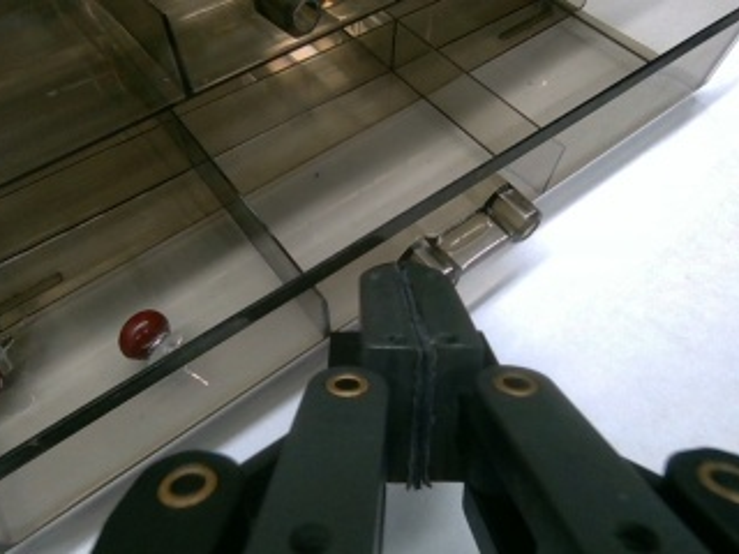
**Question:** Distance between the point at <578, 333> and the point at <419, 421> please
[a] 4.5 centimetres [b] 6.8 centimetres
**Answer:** b

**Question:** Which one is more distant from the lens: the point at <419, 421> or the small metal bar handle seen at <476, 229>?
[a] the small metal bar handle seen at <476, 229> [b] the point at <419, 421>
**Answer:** a

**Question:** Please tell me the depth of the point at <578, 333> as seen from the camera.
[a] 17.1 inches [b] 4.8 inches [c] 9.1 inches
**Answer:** b

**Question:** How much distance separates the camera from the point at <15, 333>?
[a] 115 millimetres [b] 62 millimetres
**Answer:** a

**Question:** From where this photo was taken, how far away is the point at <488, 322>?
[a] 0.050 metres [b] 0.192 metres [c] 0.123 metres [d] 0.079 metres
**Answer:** c

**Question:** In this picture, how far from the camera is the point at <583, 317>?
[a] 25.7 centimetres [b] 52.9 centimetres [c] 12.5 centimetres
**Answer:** c

